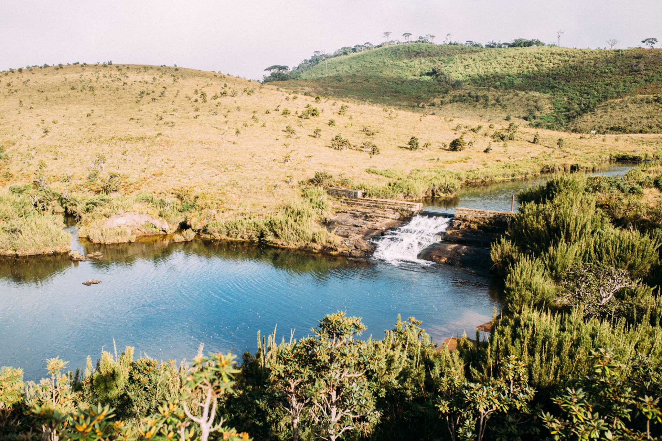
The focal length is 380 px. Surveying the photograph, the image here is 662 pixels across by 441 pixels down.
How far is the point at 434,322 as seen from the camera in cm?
1092

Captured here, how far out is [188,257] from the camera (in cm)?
1784

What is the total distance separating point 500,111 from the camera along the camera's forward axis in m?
73.6

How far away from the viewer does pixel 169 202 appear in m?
22.3

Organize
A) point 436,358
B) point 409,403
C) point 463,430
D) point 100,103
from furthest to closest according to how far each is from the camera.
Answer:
1. point 100,103
2. point 436,358
3. point 409,403
4. point 463,430

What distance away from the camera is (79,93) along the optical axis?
50531mm

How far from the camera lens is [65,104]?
45.8m

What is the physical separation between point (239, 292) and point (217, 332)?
293 centimetres

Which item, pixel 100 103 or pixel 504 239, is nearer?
pixel 504 239

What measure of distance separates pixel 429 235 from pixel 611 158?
3158 cm

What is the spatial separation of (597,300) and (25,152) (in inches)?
1584

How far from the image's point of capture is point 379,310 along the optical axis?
1184cm

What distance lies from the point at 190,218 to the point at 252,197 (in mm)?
4120

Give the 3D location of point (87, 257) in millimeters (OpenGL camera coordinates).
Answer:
(-11133, -1687, -17312)

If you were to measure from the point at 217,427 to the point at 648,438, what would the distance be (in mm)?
3473

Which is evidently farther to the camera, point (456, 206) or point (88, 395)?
point (456, 206)

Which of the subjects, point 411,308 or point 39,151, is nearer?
point 411,308

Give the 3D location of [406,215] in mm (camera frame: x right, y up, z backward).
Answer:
(4117, 248, -20719)

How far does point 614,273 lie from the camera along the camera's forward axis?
26.7 ft

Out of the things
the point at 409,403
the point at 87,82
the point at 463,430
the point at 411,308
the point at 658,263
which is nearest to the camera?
the point at 463,430

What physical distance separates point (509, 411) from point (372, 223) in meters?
15.3

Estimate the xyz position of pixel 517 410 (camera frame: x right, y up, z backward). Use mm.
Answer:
(2356, -2399, -4773)

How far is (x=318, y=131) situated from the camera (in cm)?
4247
